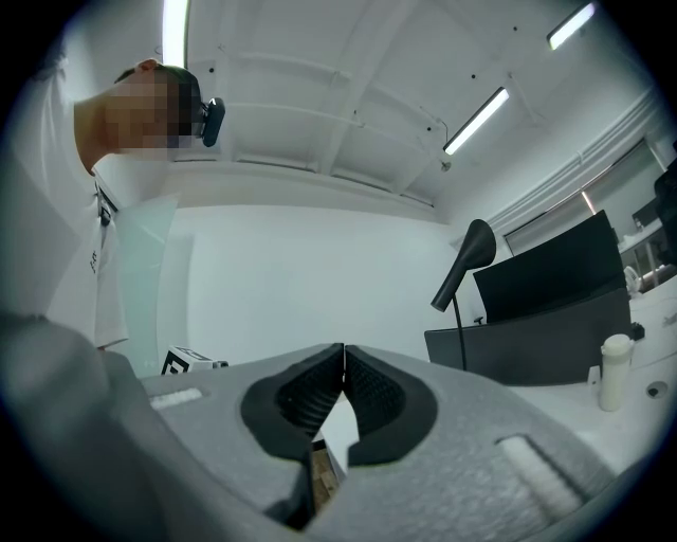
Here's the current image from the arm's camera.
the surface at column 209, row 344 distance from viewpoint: 0.98 m
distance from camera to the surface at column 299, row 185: 2.16 m
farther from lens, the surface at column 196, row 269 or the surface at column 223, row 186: The surface at column 223, row 186
